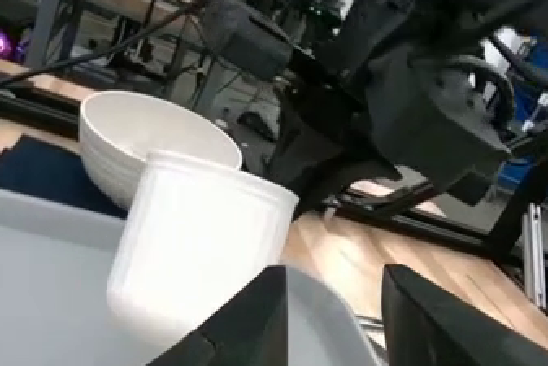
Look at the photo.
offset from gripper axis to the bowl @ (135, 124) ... left by 16 centimeters, down by 5 centimeters
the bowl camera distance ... 50 centimeters
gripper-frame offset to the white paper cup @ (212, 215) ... left by 4 centimeters, down by 3 centimeters, forward by 11 centimeters
